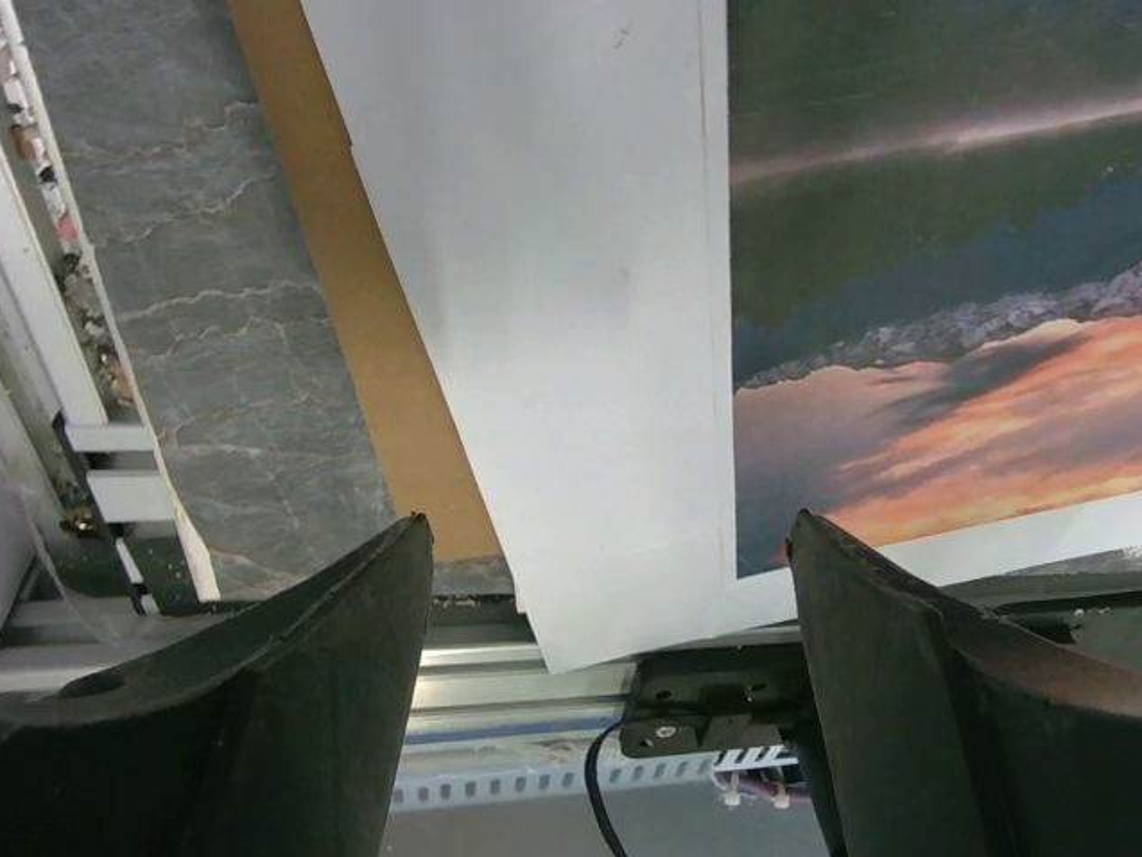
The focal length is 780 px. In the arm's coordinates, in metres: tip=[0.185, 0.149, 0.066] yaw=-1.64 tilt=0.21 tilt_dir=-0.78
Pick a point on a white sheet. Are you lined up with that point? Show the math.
White sheet: pixel (569, 323)
Going straight down, the gripper lands at: (582, 353)
Error right in the picture ≈ -0.003 m
Error up in the picture ≈ 0.009 m
Picture right, in the arm's axes = (cos(yaw), sin(yaw)) = (cos(-1.64), sin(-1.64)) = (-0.069, -0.998)
Picture up, in the arm's axes = (-sin(yaw), cos(yaw)) = (0.998, -0.069)
Move = error right × picture right + error up × picture up = -0.003 × (-0.069, -0.998) + 0.009 × (0.998, -0.069) = (0.009, 0.002) m
Goal = tip + move = (0.185, 0.149) + (0.009, 0.002) = (0.194, 0.151) m
Distance to move = √(0.009² + 0.002²) = 0.009 m
Lined up (within 0.02 m)? 0.009 < 0.02, so yes
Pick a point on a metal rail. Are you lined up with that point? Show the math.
Metal rail: pixel (85, 449)
Going straight down, the gripper lands at: (582, 353)
Error right in the picture ≈ -0.138 m
Error up in the picture ≈ -0.034 m
Picture right, in the arm's axes = (cos(yaw), sin(yaw)) = (cos(-1.64), sin(-1.64)) = (-0.069, -0.998)
Picture up, in the arm's axes = (-sin(yaw), cos(yaw)) = (0.998, -0.069)
Move = error right × picture right + error up × picture up = -0.138 × (-0.069, -0.998) + (-0.034) × (0.998, -0.069) = (-0.024, 0.140) m
Goal = tip + move = (0.185, 0.149) + (-0.024, 0.140) = (0.161, 0.289) m
Distance to move = √((-0.024)² + 0.140²) = 0.142 m
Lined up (within 0.02 m)? 0.142 ≥ 0.02, so no
